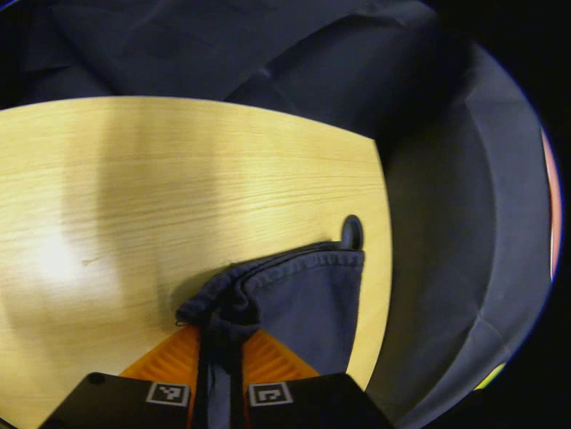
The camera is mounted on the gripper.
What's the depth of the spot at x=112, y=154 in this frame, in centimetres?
About 12.9 centimetres from the camera.
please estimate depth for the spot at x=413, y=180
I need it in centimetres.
31.0 centimetres from the camera.
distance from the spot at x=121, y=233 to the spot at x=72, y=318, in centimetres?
I get 9.0 centimetres.
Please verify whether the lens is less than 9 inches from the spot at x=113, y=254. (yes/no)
Yes.
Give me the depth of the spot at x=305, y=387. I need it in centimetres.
The depth is 6.3 centimetres.
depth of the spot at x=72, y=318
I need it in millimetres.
Depth: 100 millimetres.
